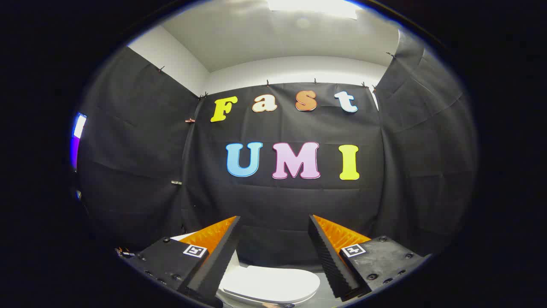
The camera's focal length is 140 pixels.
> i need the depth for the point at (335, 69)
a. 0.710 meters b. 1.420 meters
b
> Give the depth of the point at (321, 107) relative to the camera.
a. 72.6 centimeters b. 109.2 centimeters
b
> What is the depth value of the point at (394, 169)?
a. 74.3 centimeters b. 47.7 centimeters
a
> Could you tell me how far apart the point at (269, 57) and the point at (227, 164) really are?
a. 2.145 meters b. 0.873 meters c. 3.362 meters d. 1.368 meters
a
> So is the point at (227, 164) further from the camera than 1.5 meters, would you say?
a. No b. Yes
a
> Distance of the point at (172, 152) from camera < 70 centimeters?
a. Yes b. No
b
